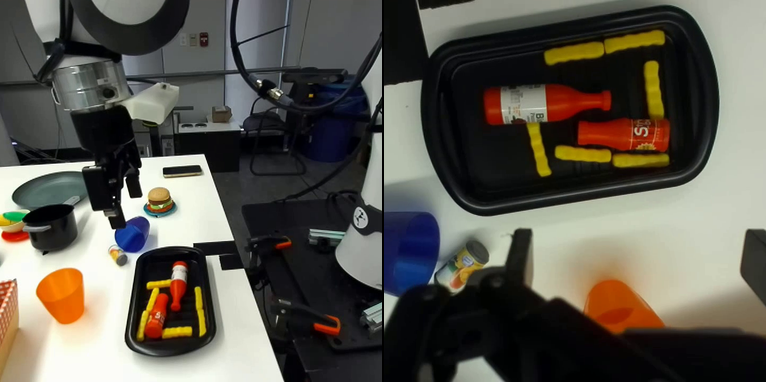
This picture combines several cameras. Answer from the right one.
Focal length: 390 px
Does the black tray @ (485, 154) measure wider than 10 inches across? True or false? false
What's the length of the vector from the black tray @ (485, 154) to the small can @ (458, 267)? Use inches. 4.3 inches
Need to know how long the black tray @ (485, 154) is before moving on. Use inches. 10.2 inches
